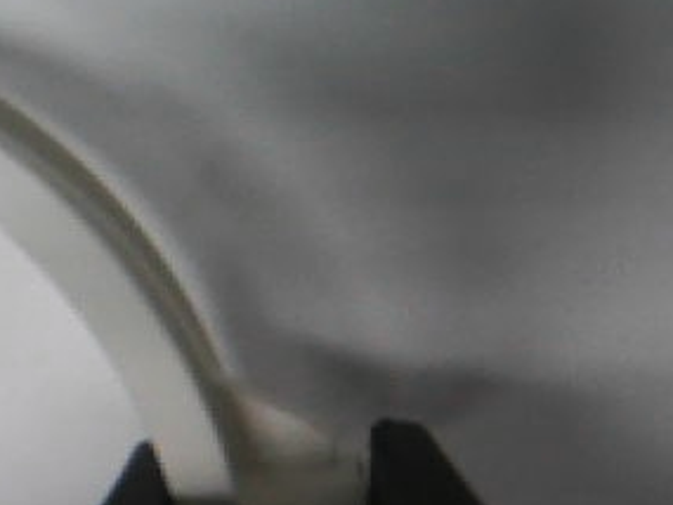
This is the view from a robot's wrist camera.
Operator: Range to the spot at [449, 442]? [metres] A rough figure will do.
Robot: 0.14 m
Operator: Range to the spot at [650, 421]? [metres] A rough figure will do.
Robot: 0.14 m
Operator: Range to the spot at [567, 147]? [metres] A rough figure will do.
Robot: 0.14 m
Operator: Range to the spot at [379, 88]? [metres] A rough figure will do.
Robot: 0.14 m
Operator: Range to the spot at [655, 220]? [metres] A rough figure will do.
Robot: 0.14 m
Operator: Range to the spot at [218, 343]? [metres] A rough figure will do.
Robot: 0.14 m
